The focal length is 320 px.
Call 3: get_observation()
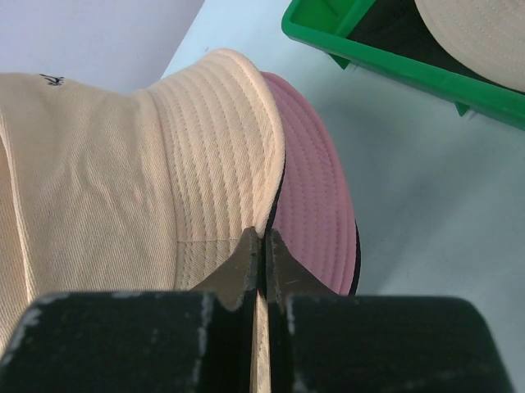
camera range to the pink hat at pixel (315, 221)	181 mm.
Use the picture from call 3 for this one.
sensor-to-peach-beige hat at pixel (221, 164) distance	167 mm.
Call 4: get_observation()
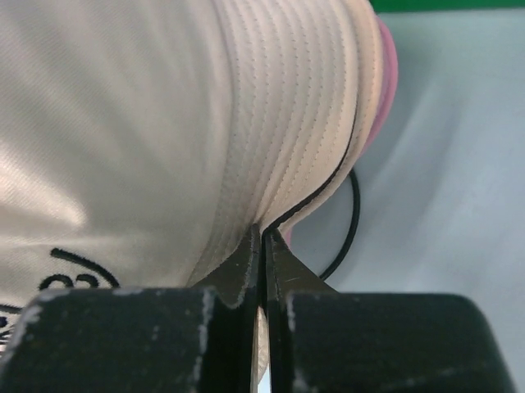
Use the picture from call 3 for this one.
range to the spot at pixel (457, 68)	243 mm.
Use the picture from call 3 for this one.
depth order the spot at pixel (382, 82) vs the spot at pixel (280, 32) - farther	The spot at pixel (280, 32).
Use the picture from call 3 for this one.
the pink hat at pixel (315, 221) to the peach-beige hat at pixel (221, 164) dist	61 mm.
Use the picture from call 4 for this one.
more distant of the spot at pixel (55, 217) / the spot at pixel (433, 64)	The spot at pixel (433, 64).
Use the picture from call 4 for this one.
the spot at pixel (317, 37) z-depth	157 mm.
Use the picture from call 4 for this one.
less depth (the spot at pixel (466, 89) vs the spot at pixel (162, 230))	The spot at pixel (162, 230).
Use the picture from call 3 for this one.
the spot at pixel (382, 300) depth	35 mm.
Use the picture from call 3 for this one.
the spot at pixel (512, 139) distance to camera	219 mm.
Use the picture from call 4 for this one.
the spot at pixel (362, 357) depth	31 mm.
